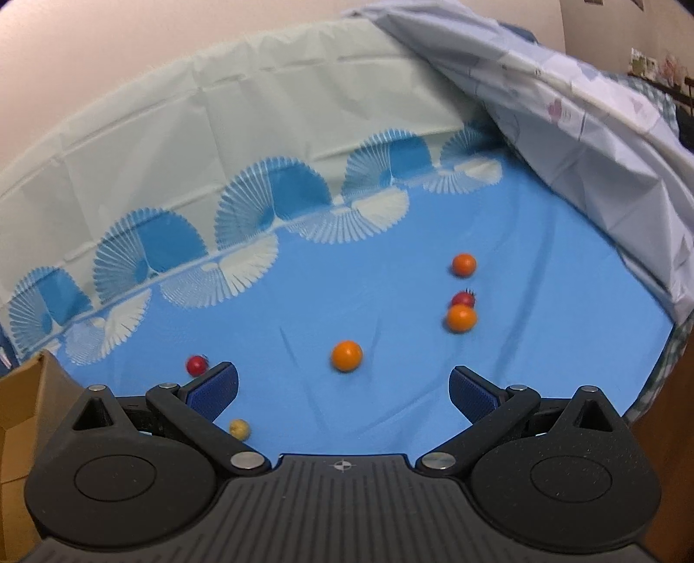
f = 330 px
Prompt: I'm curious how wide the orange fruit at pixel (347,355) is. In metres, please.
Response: Somewhere near 0.038 metres.

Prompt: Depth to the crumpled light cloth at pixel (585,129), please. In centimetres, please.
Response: Somewhere near 44.4 centimetres.

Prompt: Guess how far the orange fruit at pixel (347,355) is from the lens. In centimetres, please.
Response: Depth: 38.6 centimetres.

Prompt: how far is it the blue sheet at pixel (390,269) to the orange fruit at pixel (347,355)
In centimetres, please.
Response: About 19.6 centimetres apart.

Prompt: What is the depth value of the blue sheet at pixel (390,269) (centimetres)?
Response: Roughly 52.8 centimetres from the viewpoint.

